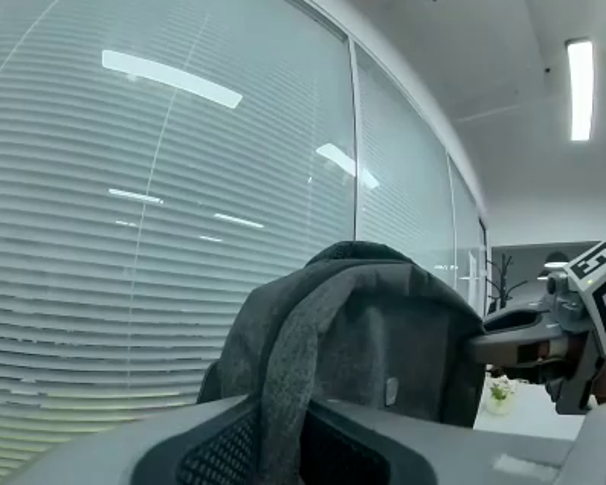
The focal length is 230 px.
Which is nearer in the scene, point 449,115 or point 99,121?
point 99,121

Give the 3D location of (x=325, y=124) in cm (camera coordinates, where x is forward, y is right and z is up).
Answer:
(68.5, 7.4, 35.7)

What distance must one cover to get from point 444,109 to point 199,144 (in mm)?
2226

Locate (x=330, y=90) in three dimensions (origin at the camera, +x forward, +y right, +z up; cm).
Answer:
(73.3, 10.0, 50.9)

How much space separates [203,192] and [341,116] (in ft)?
1.814

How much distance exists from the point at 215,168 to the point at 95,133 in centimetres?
23.1

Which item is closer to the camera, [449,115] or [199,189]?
[199,189]

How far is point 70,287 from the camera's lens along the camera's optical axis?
241mm

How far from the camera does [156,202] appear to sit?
354 mm

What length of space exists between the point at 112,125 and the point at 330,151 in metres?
0.541

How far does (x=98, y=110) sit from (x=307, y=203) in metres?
0.485

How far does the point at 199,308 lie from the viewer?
1.225ft

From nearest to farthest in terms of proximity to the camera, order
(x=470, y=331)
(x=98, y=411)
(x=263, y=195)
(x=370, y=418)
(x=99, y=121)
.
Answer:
1. (x=370, y=418)
2. (x=470, y=331)
3. (x=98, y=411)
4. (x=99, y=121)
5. (x=263, y=195)

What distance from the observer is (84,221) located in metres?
0.271

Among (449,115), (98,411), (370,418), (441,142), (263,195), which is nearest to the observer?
(370,418)

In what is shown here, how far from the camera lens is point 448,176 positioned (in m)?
1.470

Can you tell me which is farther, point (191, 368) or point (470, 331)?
point (191, 368)

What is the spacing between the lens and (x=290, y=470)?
0.066 metres

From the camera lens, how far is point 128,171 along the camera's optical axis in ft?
1.080

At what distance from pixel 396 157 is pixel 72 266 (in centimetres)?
106.9

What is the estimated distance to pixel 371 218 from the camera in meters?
0.740

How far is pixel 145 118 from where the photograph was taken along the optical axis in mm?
357

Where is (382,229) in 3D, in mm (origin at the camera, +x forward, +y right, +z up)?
(776, 266, 47)
